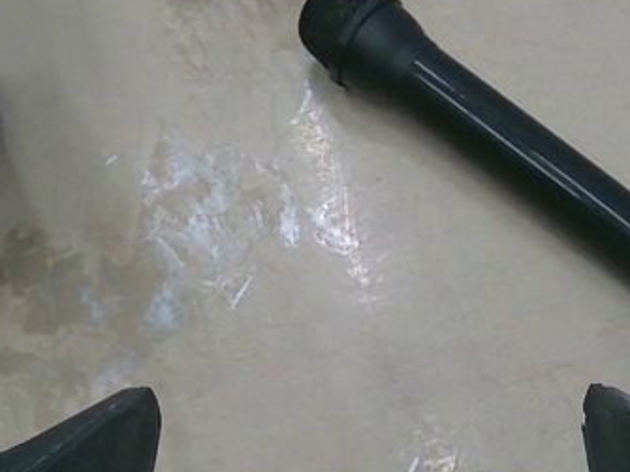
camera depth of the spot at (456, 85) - 34.4 cm.
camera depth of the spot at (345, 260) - 35.5 cm.
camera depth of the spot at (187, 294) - 35.7 cm.
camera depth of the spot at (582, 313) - 33.2 cm.
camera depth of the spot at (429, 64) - 34.8 cm.
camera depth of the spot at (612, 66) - 38.1 cm.
